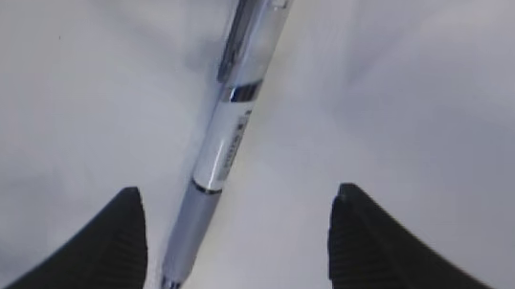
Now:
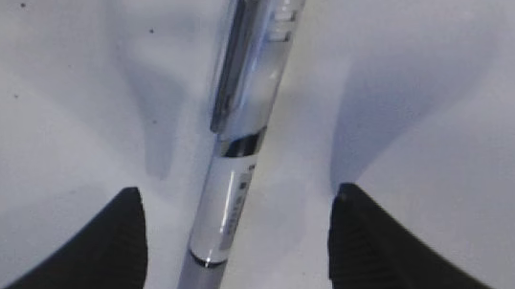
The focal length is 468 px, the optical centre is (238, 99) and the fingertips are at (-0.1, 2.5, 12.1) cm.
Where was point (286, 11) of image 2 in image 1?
out of view
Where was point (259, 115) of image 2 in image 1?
[258, 68]
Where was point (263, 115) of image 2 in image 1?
[261, 68]
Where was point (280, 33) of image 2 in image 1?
[281, 0]
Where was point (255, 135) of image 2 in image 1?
[253, 85]
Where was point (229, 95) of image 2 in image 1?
[235, 50]
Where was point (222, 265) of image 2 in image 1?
[218, 194]
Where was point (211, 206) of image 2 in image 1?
[212, 142]
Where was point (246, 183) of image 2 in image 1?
[243, 125]
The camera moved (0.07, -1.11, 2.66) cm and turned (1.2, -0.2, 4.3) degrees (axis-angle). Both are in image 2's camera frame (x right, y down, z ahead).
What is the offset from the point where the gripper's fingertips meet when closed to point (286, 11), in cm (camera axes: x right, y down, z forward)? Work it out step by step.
In image 1: out of view, so can't triangulate
Depth by eye ~ 11.0 cm
Right of the camera = (x - centre x) * depth / focal length = (286 - 238) * 11.0 / 468 = 1.1 cm
Down from the camera = (y - centre y) * depth / focal length = (11 - 99) * 11.0 / 468 = -2.1 cm
Offset = (right, down, depth) - fingertips = (1.1, -2.1, 11.0) - (-0.1, 2.5, 12.1) = (1.2, -4.6, -1.1) cm
Between the fingers? no
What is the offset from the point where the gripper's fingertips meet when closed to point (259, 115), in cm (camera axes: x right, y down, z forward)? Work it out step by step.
In image 1: (258, 68)
Lens distortion: small
With the camera's turn undone = (258, 68) rotated by (-1.2, 0.2, -4.3) degrees = (258, 76)
Shift in y = 76 - 115 = -39 px
Pixels from centre = 76 - 99 = -23 px
Depth = (focal length * move down - pixels from centre * move ahead) / shift = (468 * (-1.11) - (-23) * 2.66) / (-39) = (-519.48 - (-61.18)) / (-39) = -458.3 / (-39) = 11.8 cm
Right of the camera = (x - centre x) * depth / focal length = (259 - 238) * 11.8 / 468 = 0.5 cm
Down from the camera = (y - centre y) * depth / focal length = (115 - 99) * 11.8 / 468 = 0.4 cm
Offset = (right, down, depth) - fingertips = (0.5, 0.4, 11.8) - (-0.1, 2.5, 12.1) = (0.6, -2.1, -0.3) cm
Between the fingers? no
